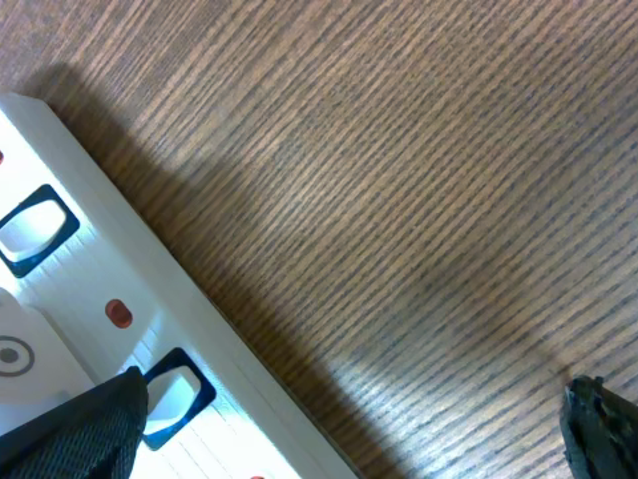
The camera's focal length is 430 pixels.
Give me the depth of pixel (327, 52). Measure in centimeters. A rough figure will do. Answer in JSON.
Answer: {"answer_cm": 11}
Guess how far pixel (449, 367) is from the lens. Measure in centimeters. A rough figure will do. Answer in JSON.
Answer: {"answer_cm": 10}
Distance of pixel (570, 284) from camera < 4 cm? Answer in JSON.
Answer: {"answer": false}
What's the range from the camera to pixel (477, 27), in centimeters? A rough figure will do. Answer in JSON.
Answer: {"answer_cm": 9}
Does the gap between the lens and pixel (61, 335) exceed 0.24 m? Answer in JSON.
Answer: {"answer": false}
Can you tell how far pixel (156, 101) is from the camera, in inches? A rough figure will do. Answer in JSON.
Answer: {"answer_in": 5}
